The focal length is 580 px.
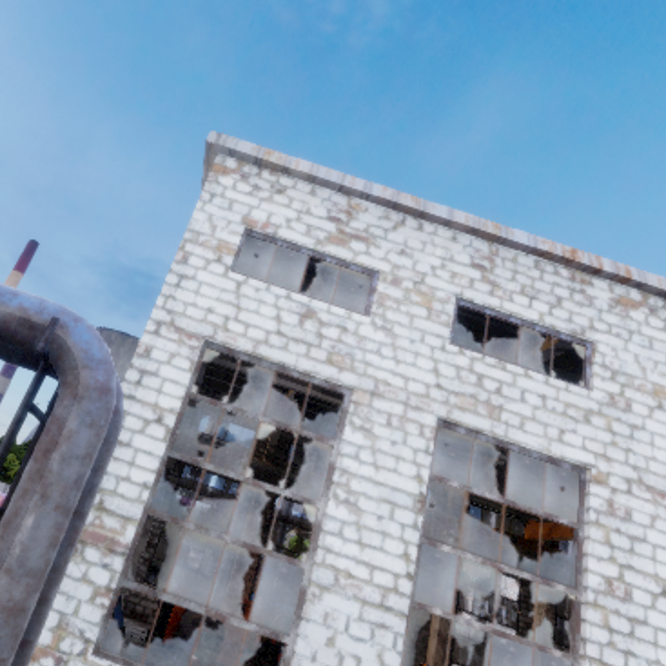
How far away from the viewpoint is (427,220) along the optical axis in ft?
41.7

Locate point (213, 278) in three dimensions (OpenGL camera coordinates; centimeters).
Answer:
(-236, 108, -1104)

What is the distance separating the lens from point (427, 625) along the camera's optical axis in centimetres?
2806

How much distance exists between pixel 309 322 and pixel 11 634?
7.30 m

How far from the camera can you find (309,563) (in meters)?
10.1

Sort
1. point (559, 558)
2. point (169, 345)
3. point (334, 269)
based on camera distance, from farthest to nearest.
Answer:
point (559, 558), point (334, 269), point (169, 345)

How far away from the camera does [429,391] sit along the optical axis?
11.4 meters

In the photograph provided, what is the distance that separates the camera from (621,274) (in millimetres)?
13094

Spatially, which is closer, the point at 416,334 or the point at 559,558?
the point at 416,334

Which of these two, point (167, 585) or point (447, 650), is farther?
point (167, 585)

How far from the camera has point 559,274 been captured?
13.1 meters

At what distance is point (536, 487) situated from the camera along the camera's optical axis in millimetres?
29797

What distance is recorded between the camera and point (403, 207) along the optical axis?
12.5m

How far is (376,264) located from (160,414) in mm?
5225

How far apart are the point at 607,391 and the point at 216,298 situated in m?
7.76

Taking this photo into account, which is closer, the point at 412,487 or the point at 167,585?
the point at 412,487

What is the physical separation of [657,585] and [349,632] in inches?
214

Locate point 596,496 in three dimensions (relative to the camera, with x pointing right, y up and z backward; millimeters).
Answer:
(4546, -2795, -11604)

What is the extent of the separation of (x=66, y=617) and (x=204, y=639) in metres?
12.9

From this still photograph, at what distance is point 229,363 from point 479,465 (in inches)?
757

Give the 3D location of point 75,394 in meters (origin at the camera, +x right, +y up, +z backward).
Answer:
(-2.55, -0.60, -5.52)

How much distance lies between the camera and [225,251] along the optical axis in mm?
11295

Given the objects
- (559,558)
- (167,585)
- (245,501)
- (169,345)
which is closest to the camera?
(169,345)
